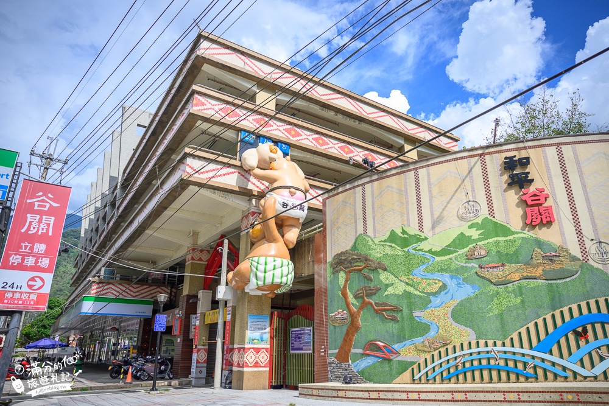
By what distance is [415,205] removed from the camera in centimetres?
1212

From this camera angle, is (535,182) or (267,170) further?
(267,170)

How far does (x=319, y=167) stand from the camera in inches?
859

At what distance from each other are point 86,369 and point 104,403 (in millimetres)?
22661

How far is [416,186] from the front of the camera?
12.3 m

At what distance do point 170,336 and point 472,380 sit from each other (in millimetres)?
19706

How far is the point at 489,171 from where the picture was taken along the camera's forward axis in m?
11.2

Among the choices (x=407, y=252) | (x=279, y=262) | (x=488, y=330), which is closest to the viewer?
(x=488, y=330)

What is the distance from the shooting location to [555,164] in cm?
1055

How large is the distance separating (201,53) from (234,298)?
10822mm

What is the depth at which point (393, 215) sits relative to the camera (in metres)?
12.5

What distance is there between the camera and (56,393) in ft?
47.2

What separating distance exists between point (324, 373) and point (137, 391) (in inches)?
294

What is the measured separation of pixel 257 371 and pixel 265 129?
32.9ft

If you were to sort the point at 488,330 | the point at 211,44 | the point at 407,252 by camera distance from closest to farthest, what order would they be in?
the point at 488,330
the point at 407,252
the point at 211,44

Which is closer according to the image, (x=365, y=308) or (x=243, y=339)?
(x=365, y=308)

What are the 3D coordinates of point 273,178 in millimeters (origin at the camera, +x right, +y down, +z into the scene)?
(-1148, -891, 14789)

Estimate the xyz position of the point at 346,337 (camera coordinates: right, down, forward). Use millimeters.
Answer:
(1309, 4162, 12500)

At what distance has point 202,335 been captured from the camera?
731 inches

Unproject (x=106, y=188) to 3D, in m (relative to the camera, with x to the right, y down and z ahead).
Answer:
(-20.52, -1.51, 41.84)

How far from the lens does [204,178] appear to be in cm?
1565

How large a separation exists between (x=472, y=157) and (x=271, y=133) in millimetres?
9352
